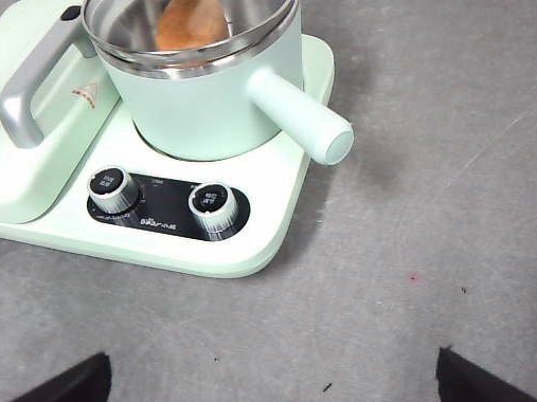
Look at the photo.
**Question:** How much more forward travel do the fingers need to be level with the potato at pixel column 191, row 23? Tell me briefly.
**Answer:** About 11.2 inches.

**Question:** The potato at pixel column 191, row 23, relative to the gripper: left side or right side? Tell me briefly.
**Answer:** Confirmed: left.

**Question:** Self-check: in my camera frame, up or down to aim at the potato at pixel column 191, row 23? Tell me briefly.
**Answer:** Direction: up.

